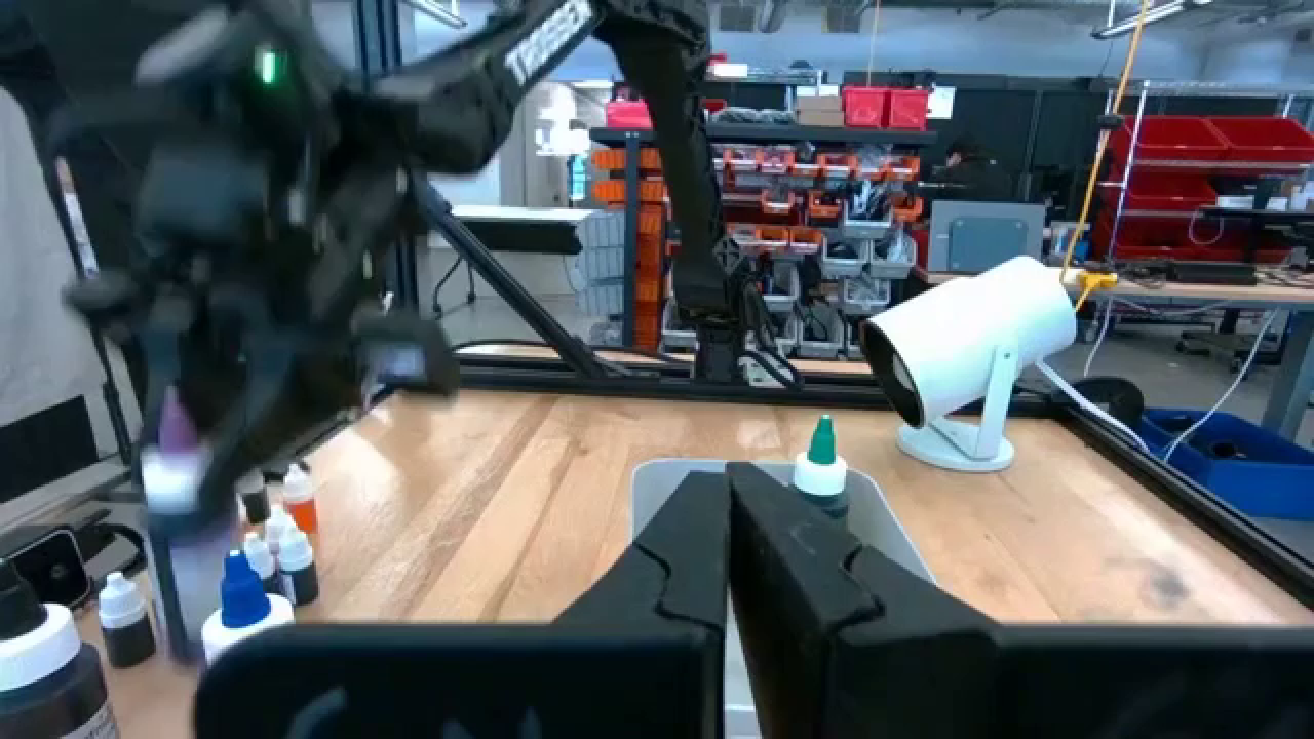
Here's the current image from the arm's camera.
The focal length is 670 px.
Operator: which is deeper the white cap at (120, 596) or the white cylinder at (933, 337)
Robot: white cylinder
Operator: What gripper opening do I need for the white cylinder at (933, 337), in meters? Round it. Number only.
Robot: 0.09
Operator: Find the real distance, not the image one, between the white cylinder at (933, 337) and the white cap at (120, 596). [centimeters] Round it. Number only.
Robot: 57
